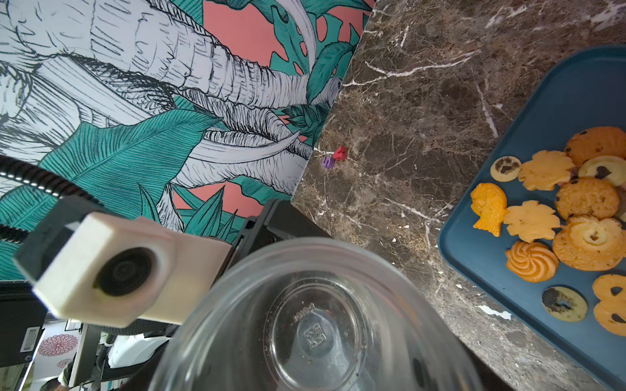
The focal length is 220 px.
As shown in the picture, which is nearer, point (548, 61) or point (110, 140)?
point (548, 61)

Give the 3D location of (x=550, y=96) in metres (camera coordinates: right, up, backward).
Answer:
(0.281, 0.115, -0.256)

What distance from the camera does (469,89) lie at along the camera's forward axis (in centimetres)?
32.5

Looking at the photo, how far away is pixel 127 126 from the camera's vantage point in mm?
420

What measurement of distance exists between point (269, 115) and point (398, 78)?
303 millimetres

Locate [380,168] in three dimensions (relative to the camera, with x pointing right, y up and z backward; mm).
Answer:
(135, 58, -419)

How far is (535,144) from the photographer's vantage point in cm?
25.9

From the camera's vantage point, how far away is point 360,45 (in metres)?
0.52

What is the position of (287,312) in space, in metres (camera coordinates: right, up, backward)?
(-0.009, -0.040, -0.085)

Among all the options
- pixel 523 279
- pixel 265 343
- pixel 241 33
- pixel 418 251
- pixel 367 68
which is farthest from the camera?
pixel 367 68

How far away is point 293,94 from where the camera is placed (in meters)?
0.56

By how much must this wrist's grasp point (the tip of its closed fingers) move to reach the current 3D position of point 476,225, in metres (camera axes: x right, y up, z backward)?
(0.216, 0.021, -0.188)

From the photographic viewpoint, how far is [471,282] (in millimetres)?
274

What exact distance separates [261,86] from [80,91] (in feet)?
1.05

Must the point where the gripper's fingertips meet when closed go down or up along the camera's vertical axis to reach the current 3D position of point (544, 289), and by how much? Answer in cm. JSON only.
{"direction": "down", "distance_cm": 3.7}

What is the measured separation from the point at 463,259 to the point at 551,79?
0.22 m

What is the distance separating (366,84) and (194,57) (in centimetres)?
35.6

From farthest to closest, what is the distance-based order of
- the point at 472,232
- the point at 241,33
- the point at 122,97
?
the point at 241,33 → the point at 122,97 → the point at 472,232

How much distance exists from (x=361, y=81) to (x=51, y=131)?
589 mm

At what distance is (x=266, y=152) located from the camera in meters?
0.59

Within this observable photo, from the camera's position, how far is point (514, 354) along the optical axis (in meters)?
0.24

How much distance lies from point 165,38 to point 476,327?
0.64 metres

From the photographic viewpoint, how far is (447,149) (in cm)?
33.4

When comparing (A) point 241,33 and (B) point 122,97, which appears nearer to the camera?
(B) point 122,97

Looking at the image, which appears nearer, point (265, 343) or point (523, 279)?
point (265, 343)

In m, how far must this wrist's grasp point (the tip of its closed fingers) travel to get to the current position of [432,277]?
0.29

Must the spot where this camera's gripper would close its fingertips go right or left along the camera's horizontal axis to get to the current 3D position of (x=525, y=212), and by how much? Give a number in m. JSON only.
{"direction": "right", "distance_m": 0.241}
